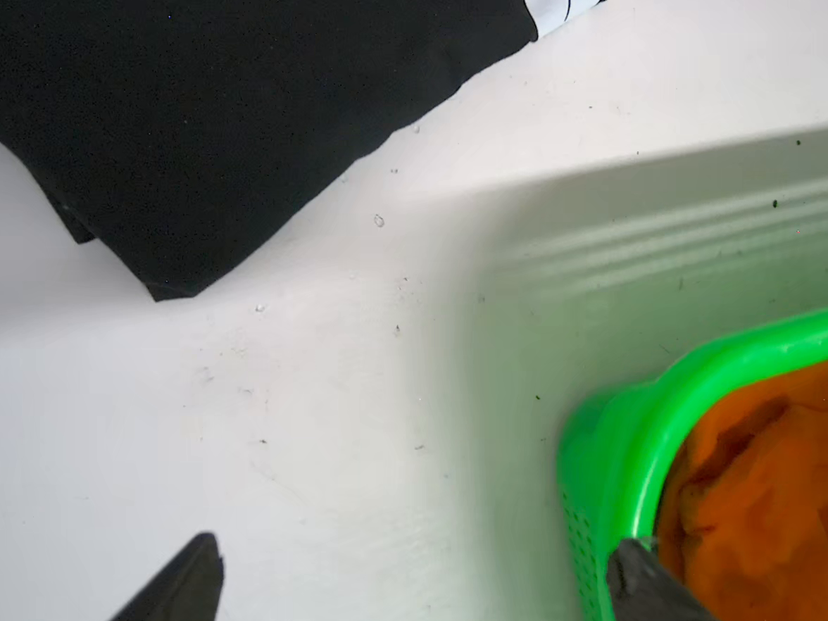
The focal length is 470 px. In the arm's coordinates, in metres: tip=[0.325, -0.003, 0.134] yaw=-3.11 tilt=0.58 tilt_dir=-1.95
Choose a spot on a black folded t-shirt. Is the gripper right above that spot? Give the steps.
Black folded t-shirt: pixel (191, 58)
Spot straight below the gripper: (353, 426)
Gap right in the picture ≈ -0.068 m
Gap up in the picture ≈ 0.141 m
Picture right, in the arm's axes = (cos(yaw), sin(yaw)) = (cos(-3.11), sin(-3.11)) = (-1.000, -0.032)
Picture up, in the arm's axes = (-sin(yaw), cos(yaw)) = (0.032, -1.000)
Move = gap right × picture right + gap up × picture up = -0.068 × (-1.000, -0.032) + 0.141 × (0.032, -1.000) = (0.073, -0.139) m
Target = tip + move = (0.325, -0.003) + (0.073, -0.139) = (0.398, -0.142) m
Length of the move = √(0.073² + (-0.139)²) = 0.157 m
Lined up (within 0.02 m)? 0.157 ≥ 0.02, so no
